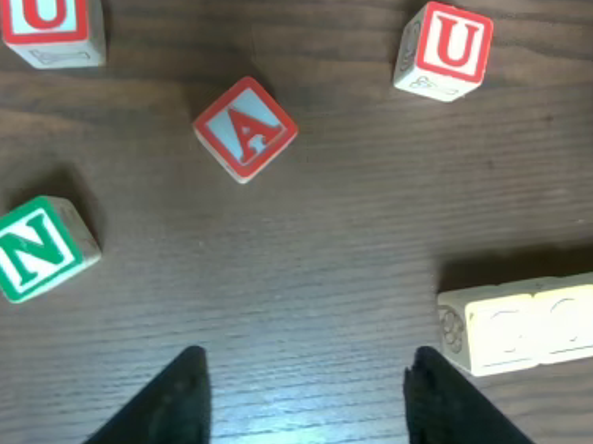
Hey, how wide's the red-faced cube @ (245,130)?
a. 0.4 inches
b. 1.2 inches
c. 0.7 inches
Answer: b.
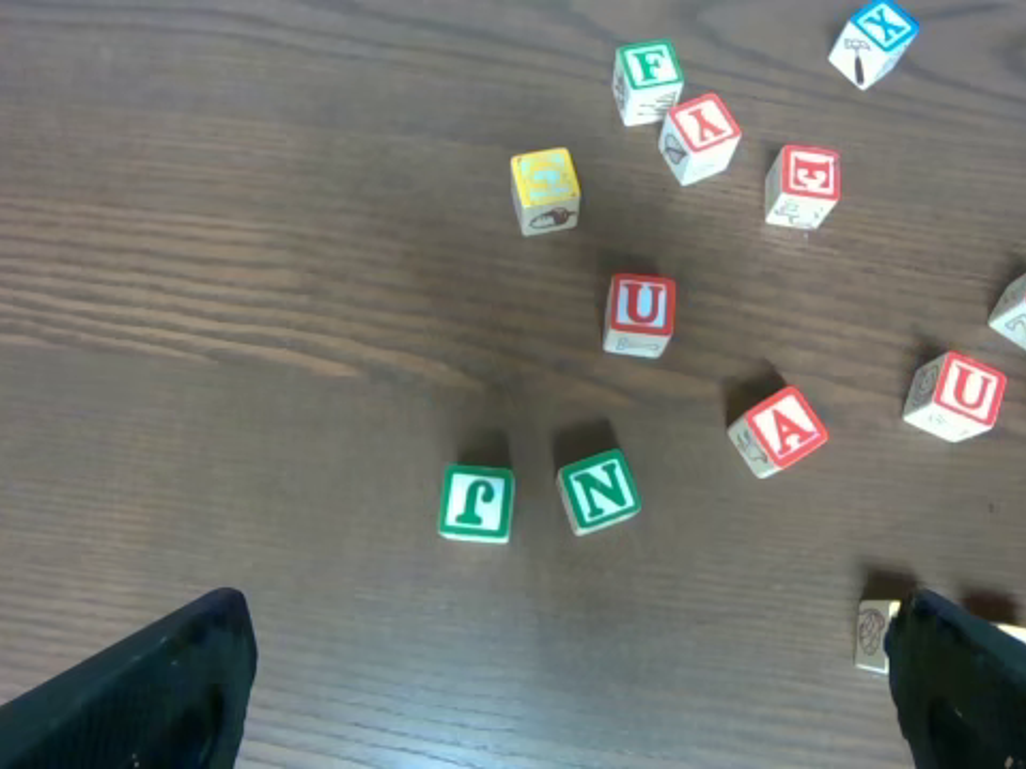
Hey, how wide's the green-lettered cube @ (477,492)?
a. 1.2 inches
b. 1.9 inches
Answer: a.
